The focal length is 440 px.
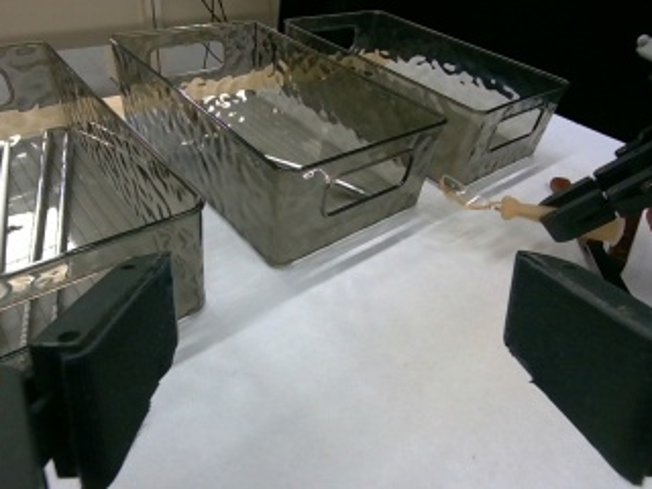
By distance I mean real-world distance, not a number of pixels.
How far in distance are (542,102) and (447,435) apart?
1.057ft

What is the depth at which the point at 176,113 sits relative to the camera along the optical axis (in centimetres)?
32.2

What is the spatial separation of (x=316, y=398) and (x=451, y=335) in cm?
9.5

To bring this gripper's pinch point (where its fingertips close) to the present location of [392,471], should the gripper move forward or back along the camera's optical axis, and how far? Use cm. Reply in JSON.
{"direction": "forward", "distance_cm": 9.1}

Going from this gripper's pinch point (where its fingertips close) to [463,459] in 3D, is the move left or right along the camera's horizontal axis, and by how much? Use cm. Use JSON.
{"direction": "right", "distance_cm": 6.1}

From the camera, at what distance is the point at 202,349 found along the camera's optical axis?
0.787ft

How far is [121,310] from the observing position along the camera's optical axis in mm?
73

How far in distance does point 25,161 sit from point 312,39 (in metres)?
0.29

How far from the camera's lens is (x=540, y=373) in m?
0.09

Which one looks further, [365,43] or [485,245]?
[365,43]

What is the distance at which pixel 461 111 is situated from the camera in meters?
0.36

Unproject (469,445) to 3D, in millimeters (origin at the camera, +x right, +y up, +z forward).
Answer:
(71, -99, 220)

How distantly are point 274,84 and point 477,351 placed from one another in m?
0.35

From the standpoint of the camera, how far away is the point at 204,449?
0.655ft

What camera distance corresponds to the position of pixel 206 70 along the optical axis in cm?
45.7

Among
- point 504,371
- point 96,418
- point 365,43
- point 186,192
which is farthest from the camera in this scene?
point 365,43

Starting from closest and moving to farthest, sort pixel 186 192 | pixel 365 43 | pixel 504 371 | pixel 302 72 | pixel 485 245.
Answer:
1. pixel 186 192
2. pixel 504 371
3. pixel 485 245
4. pixel 302 72
5. pixel 365 43

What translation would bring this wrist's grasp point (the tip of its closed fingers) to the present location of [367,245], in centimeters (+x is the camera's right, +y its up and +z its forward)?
(2.5, 0.7, 21.1)

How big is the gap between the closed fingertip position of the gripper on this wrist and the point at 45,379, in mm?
70

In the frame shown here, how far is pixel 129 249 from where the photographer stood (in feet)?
0.64

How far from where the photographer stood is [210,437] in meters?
0.20

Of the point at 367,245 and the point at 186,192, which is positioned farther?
the point at 367,245

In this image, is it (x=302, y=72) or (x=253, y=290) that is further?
(x=302, y=72)

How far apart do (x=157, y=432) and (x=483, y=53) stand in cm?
47.7

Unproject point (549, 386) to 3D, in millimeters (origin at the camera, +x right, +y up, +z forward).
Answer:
(44, -28, 90)

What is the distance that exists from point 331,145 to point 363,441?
0.928 feet

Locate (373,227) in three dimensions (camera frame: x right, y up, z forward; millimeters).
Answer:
(36, 13, 342)
